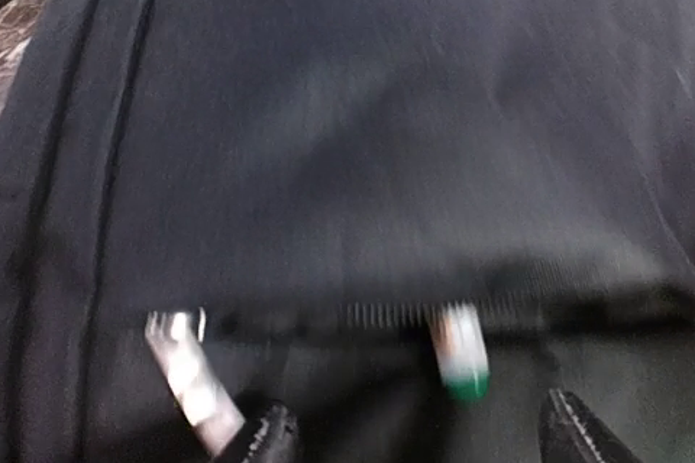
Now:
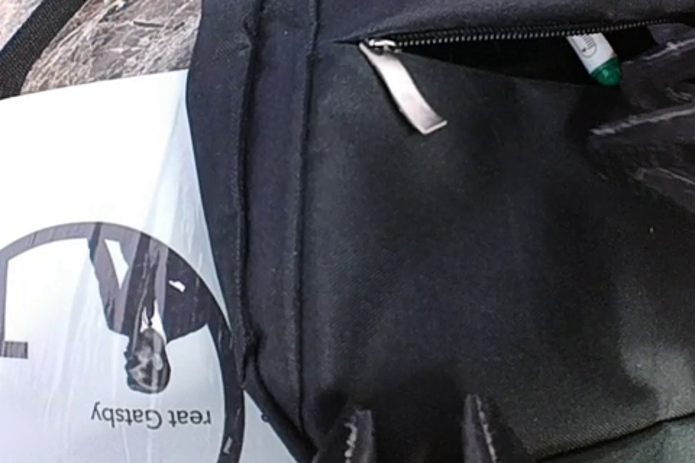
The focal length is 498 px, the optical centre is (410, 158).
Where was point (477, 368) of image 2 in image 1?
out of view
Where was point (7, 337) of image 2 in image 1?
out of view
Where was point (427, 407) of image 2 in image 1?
out of view
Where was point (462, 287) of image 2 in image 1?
out of view
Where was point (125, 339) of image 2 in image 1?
out of view
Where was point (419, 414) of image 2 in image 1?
out of view
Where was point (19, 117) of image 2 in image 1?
out of view
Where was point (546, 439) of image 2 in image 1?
out of view
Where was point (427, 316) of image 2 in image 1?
out of view
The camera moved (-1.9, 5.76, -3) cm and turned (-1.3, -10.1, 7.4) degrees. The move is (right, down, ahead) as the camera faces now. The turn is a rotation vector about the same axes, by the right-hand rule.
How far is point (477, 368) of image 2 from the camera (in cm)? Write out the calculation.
Match in image 1: out of view, so can't triangulate
Depth: about 10.5 cm
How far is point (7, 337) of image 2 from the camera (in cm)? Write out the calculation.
Match in image 1: out of view, so can't triangulate
Depth: about 11.6 cm
